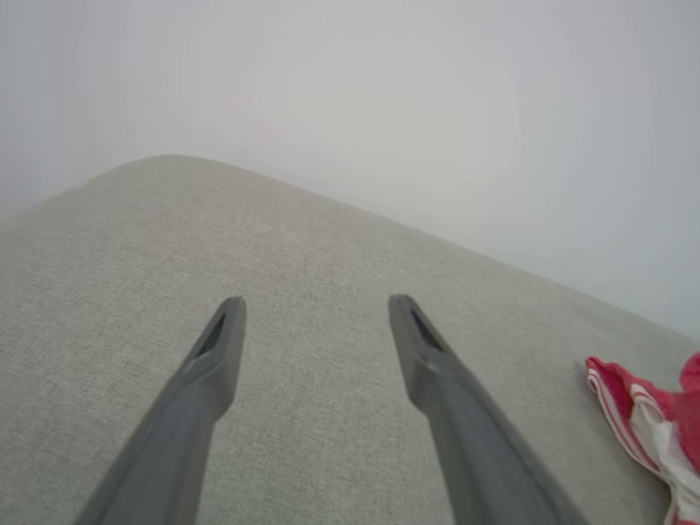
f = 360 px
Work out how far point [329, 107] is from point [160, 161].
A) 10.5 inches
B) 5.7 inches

A

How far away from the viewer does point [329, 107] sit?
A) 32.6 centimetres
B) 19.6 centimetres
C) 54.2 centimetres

C

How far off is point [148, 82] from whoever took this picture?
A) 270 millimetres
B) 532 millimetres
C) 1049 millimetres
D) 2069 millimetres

B

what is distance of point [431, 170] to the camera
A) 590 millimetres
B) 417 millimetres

A

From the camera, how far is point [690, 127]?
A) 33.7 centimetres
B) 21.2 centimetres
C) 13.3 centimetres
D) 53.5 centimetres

D

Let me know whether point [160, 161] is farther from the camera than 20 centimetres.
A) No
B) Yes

B

